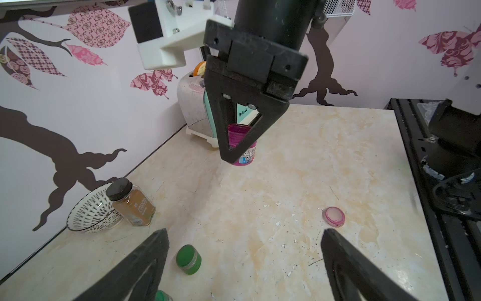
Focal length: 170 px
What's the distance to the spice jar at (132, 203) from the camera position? Depth: 33.9 centimeters.
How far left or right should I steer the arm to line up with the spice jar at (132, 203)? I'd say 22.1 centimeters left.
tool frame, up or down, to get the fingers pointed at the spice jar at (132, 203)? It's down.
